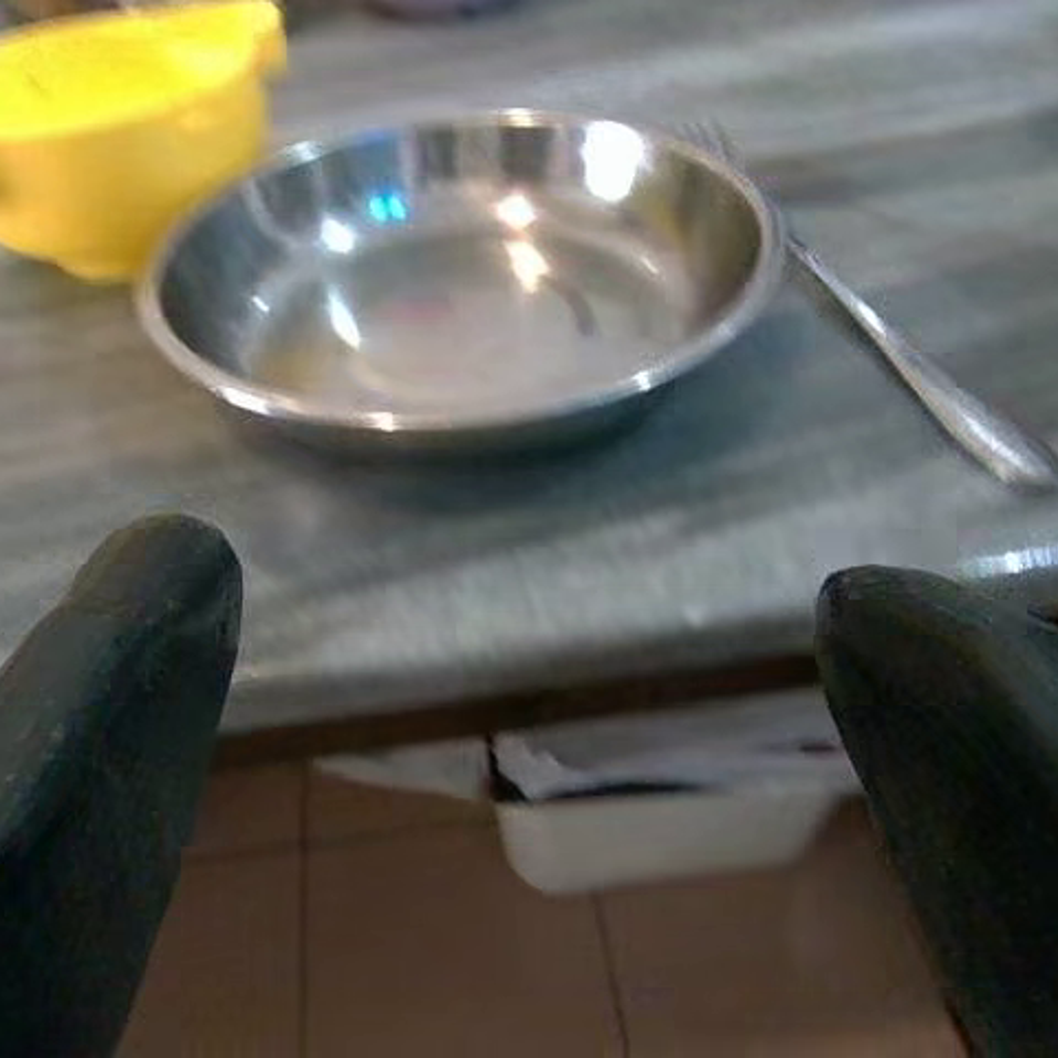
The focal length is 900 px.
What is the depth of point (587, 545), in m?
0.188
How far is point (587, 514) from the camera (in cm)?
19.4
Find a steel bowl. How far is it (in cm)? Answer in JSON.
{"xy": [490, 281], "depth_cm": 25.8}
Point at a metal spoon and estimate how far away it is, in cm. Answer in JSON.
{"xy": [1003, 450], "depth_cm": 19.5}
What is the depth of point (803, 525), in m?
0.186
